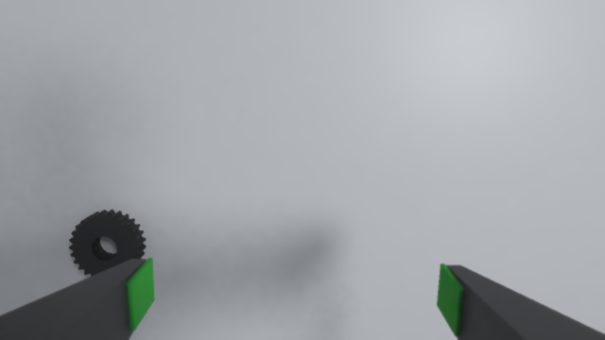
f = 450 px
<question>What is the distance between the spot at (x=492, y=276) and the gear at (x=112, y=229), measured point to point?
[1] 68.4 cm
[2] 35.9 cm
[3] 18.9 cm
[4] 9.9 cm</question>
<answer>[3] 18.9 cm</answer>
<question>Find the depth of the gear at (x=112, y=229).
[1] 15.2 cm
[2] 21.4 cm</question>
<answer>[2] 21.4 cm</answer>
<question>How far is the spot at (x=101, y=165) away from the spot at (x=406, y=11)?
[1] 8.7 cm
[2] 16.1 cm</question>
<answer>[2] 16.1 cm</answer>
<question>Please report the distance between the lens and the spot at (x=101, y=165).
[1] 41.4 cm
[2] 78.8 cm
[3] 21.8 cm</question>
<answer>[3] 21.8 cm</answer>
